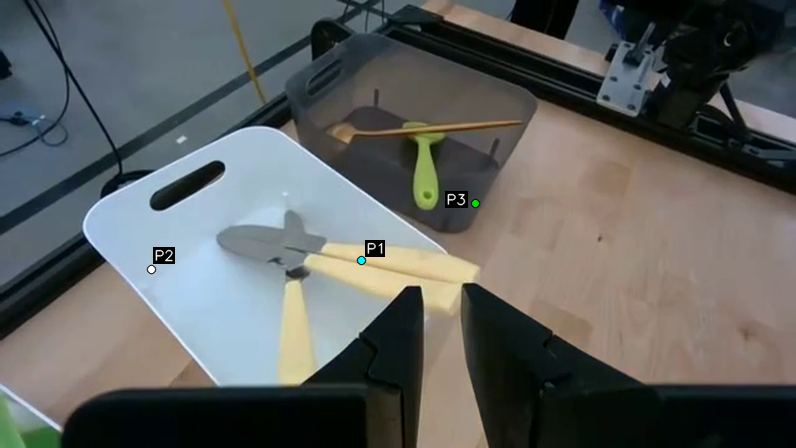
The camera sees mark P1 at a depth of 9.9 inches.
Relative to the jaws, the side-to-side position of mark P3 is 2.0 inches to the right.
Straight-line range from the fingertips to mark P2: 10.2 inches.
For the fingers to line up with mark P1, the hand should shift 1.4 inches to the left.
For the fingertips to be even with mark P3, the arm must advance 9.2 inches.
